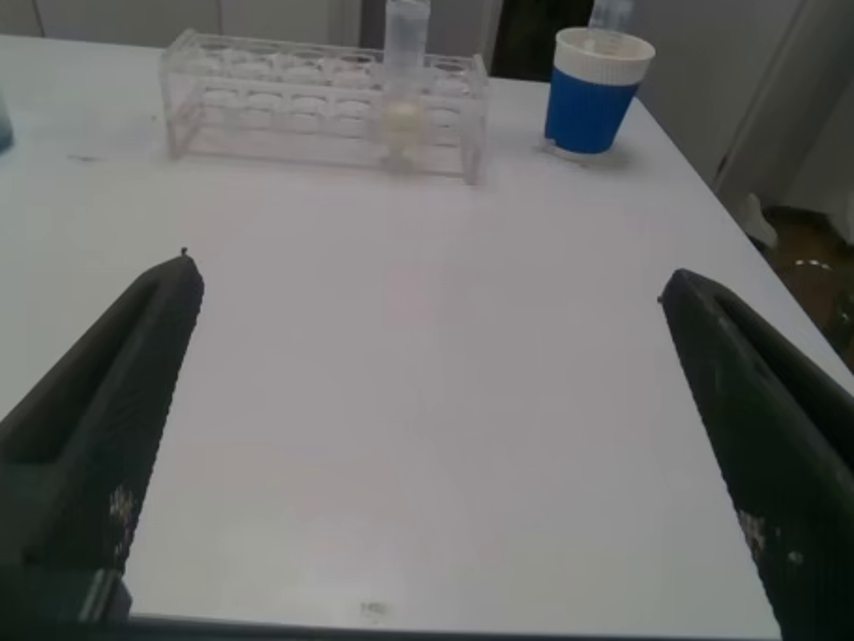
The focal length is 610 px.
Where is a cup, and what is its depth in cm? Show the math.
Pixel: (603, 59)
Opposite edges: (591, 155), (607, 30)
Apparent size = sqrt((607 - 591)**2 + (155 - 30)**2) = 126 px
Real size ~ 9.8 cm
Distance from the camera = focal length * real size / apparent size = 610 * 9.8 / 126 = 47.4 cm
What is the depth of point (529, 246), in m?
0.412
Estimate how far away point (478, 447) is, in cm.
28.2
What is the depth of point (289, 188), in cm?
44.4
